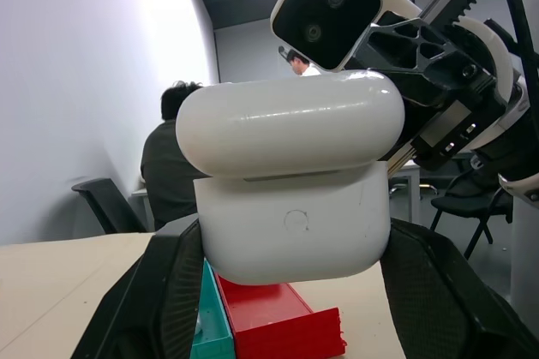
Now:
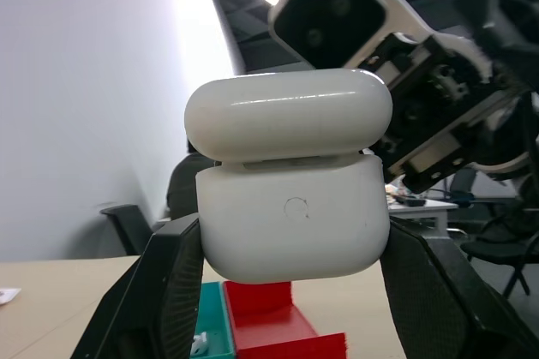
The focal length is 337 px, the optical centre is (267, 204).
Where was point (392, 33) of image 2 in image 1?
[389, 10]
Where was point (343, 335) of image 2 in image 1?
[336, 310]
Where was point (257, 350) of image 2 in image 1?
[254, 332]
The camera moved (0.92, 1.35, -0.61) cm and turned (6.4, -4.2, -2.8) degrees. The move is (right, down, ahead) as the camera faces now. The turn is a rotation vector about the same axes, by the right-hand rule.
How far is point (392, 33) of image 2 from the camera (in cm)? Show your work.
In image 1: (389, 10)
Lens distortion: small
Corrected for the turn = (389, 10) rotated by (-6.4, 4.2, 2.8) degrees = (418, 59)
Shift in x = 418 - 392 = 26 px
Pixels from centre = 418 - 267 = 151 px
Depth = (focal length * move right - pixels from centre * move ahead) / shift = (337 * 0.92 - 151 * (-0.61)) / 26 = (310.04 - (-92.11)) / 26 = 402.15 / 26 = 15.5 cm
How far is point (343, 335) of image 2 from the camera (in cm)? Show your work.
In image 1: (336, 310)
Lens distortion: small
Corrected for the turn = (336, 310) rotated by (-6.4, 4.2, 2.8) degrees = (359, 360)
Shift in y = 360 - 335 = 25 px
Pixels from centre = 360 - 204 = 156 px
Depth = (focal length * move down - pixels from centre * move ahead) / shift = (337 * 1.35 - 156 * (-0.61)) / 25 = (454.95 - (-95.16)) / 25 = 550.11 / 25 = 22.0 cm
